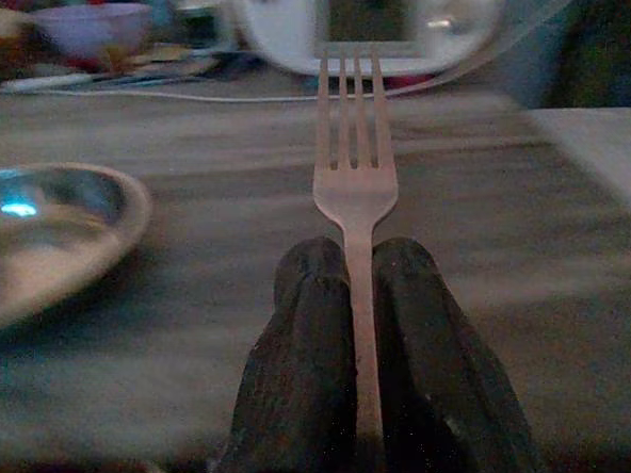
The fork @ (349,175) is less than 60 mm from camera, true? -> No
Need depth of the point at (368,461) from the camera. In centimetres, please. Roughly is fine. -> 7 cm
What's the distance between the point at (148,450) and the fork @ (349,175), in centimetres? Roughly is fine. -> 11 cm
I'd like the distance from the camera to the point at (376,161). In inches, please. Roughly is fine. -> 5 in
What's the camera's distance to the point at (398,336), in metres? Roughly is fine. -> 0.07 m
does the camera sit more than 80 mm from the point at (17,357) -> Yes
